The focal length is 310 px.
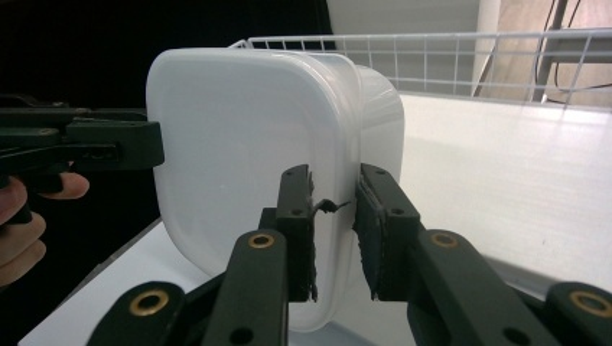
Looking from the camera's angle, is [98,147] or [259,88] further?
[98,147]

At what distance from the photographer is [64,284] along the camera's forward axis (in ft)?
3.93

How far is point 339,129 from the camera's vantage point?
9.7cm

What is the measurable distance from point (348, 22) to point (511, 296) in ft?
6.13

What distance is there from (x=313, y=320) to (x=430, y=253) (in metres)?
0.07

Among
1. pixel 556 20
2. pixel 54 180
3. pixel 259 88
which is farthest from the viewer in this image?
pixel 556 20

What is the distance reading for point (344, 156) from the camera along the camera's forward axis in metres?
0.10

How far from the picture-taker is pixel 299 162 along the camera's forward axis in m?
0.12

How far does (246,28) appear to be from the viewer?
1.31 meters

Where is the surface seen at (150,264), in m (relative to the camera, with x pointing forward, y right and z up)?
(0.470, -0.233, -0.138)

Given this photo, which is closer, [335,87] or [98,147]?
[335,87]

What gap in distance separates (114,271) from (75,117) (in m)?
0.39

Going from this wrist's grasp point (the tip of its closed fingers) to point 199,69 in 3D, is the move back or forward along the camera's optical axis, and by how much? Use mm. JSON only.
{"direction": "forward", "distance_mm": 32}

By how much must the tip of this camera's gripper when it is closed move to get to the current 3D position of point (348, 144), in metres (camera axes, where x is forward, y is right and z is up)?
(-0.015, 0.005, 0.015)

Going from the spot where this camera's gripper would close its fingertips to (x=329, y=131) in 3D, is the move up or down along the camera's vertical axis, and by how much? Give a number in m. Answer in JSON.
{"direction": "up", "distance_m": 0.019}

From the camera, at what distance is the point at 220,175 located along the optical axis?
16.0 cm

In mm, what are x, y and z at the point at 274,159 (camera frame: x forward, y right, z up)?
(131, -13, 6)

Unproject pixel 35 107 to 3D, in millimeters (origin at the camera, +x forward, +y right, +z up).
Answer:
(180, -156, 38)

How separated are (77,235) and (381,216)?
1.42 m

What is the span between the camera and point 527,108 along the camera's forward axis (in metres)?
0.24

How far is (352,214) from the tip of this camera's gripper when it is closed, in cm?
1.3

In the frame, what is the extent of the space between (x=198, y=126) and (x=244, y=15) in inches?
51.45

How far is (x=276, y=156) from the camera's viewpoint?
0.13 meters

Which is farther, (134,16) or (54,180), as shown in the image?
(134,16)

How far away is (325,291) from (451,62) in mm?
1751

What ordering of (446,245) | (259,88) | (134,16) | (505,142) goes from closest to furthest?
(446,245), (259,88), (505,142), (134,16)

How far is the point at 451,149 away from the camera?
0.23 metres
